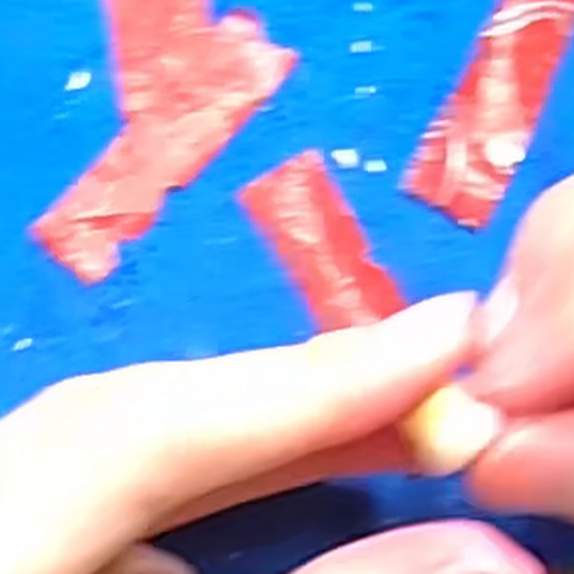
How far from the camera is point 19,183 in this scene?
21.5 cm

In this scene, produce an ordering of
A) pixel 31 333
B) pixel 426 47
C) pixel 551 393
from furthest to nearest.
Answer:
1. pixel 426 47
2. pixel 31 333
3. pixel 551 393

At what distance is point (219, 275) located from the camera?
0.700 feet

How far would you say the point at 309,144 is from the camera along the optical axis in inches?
8.72

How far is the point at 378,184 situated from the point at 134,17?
0.188 feet

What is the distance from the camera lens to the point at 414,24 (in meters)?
0.230

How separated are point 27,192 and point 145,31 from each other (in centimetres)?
3.9

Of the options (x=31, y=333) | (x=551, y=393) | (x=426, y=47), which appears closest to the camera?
(x=551, y=393)

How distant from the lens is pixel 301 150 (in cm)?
22.1

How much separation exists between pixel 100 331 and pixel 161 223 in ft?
0.075

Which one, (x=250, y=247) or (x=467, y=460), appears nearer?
(x=467, y=460)

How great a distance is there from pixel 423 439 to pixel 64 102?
107 mm

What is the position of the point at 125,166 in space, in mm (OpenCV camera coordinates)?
(-30, -23, 216)

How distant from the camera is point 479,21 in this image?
229mm

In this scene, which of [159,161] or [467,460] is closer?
[467,460]

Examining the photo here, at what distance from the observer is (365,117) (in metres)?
0.224

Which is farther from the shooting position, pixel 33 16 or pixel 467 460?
pixel 33 16

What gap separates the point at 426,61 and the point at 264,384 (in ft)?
0.349

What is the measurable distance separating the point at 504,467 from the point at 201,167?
3.63 inches

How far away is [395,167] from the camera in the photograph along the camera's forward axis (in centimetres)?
22.1

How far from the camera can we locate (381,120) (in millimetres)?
224

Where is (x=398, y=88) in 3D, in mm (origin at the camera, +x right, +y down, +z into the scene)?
(21, -37, 226)

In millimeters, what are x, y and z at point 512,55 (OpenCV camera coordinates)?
(42, -43, 226)
